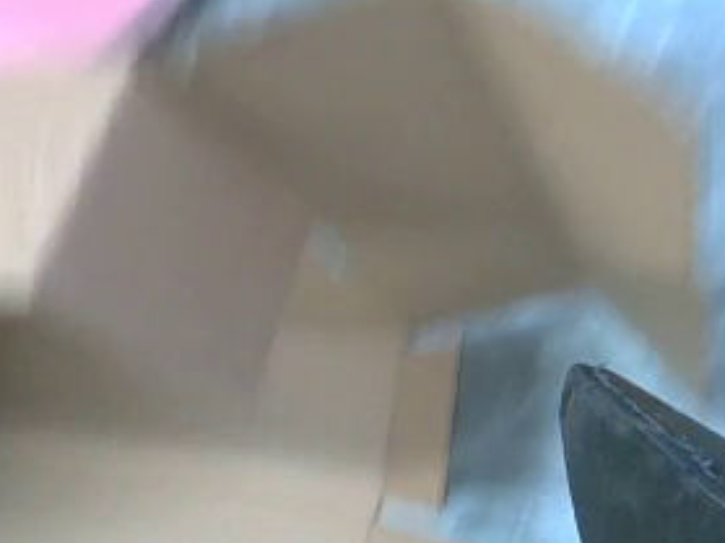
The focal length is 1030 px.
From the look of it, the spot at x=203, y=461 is 0.384 meters from the camera.
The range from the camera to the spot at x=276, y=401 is 0.380 meters.
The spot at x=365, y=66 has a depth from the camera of 0.219 meters.
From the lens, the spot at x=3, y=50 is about 0.438 meters away.
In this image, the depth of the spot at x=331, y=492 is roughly 0.364 meters.
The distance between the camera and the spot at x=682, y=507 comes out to 0.106 meters.
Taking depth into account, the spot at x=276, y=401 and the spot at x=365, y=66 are 0.188 meters apart.
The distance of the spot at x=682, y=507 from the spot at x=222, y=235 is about 0.151 meters.
